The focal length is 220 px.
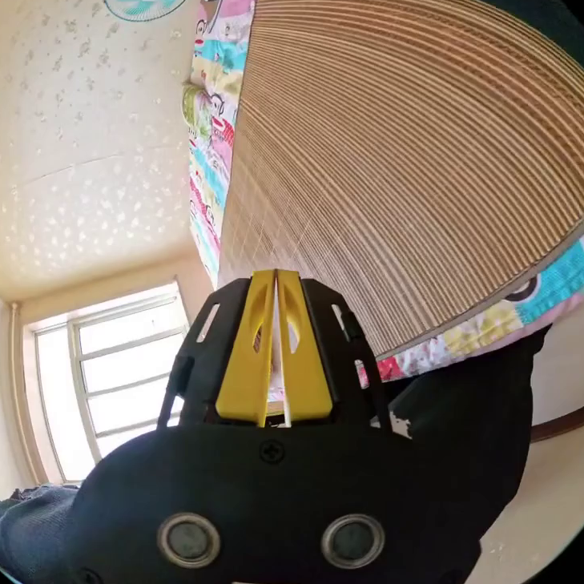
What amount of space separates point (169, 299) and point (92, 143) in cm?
169.2

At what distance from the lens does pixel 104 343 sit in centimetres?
177.9

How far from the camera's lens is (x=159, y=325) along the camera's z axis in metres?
2.066

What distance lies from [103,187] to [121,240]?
0.623 meters

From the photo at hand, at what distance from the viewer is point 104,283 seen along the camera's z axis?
1839 mm

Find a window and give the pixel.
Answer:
(119,383)

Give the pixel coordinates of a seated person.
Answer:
(7, 527)

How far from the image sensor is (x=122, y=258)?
6.046ft

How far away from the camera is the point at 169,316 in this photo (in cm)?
213.8

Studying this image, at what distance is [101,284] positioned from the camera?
1.820 m

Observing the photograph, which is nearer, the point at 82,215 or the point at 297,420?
the point at 297,420

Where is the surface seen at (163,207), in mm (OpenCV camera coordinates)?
(-1075, -711, 1612)

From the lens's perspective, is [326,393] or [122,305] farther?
[122,305]

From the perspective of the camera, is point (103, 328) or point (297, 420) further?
point (103, 328)

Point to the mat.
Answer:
(408,151)

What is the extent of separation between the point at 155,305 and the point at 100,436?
1541 mm

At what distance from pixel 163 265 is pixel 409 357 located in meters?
2.402

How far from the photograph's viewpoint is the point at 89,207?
1199 millimetres

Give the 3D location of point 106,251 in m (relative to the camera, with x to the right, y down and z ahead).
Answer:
(-1.755, -0.368, 1.648)

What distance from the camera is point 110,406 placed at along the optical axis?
159.4 cm
